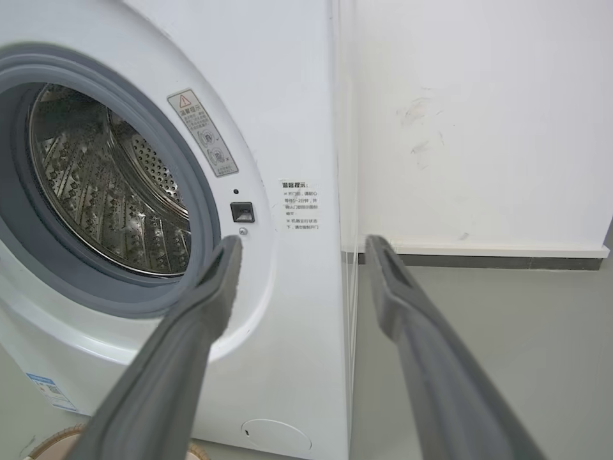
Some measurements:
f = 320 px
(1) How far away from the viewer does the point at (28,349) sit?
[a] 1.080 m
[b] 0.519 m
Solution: b
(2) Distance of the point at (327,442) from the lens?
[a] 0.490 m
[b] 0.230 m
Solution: a
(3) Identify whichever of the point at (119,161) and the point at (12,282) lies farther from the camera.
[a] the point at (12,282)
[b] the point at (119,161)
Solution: b
